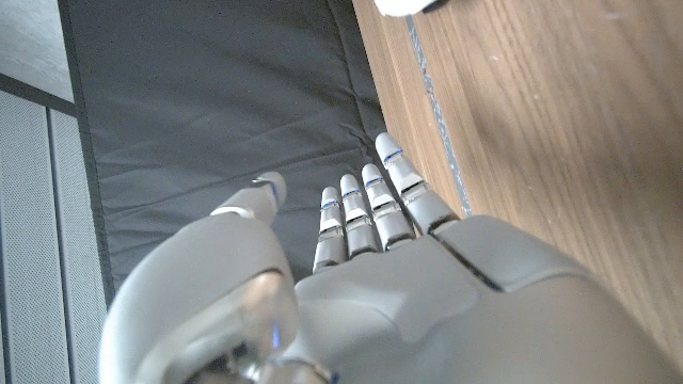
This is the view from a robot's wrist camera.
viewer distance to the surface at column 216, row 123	23.9 inches
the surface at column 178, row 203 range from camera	24.3 inches
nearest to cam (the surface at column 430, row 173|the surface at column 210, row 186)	The surface at column 430, row 173
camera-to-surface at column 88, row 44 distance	26.6 inches
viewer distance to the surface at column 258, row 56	23.6 inches
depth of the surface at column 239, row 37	23.9 inches
